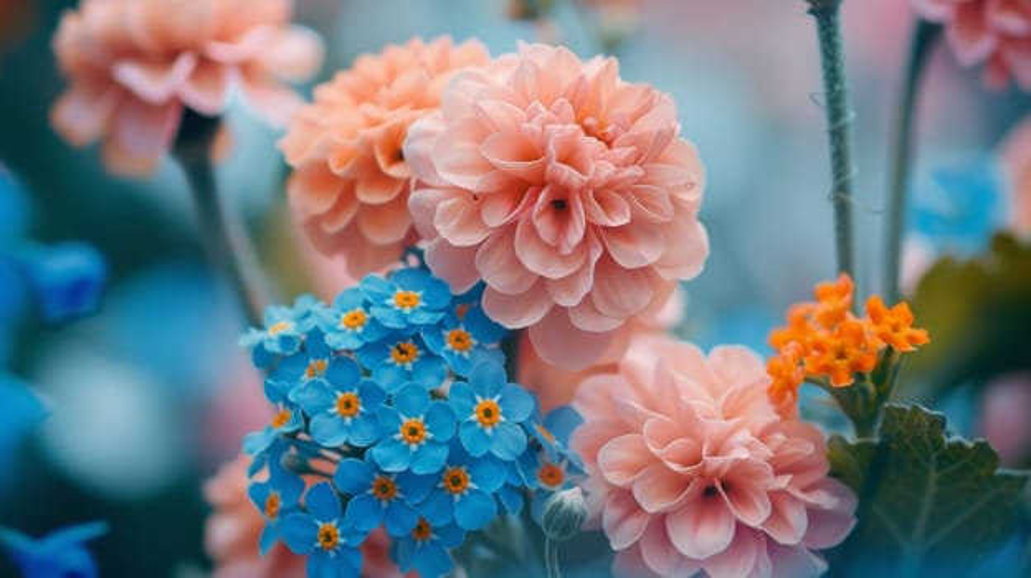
I want to know how far the small blue flower at 380,496 is from the orange flower cluster at 836,339.
(A) 7 cm
(B) 4 cm
(C) 16 cm
(D) 10 cm
=> (A) 7 cm
What's the distance from my viewpoint to the orange flower cluster at 836,339?
(A) 39 cm
(B) 26 cm
(C) 87 cm
(D) 58 cm
=> (B) 26 cm
How distant is the spot at 762,440 from the spot at 645,98?
(A) 5 cm
(B) 3 cm
(C) 9 cm
=> (A) 5 cm
What's the depth to the small blue flower at 380,496?
(A) 25 cm
(B) 54 cm
=> (A) 25 cm
I want to know how far the spot at 299,369 is from the camera.
(A) 3 cm
(B) 26 cm
(C) 6 cm
(D) 12 cm
=> (B) 26 cm
Where along the depth axis is the spot at 364,454, counting from the camera?
(A) 40 cm
(B) 61 cm
(C) 26 cm
(D) 17 cm
=> (C) 26 cm
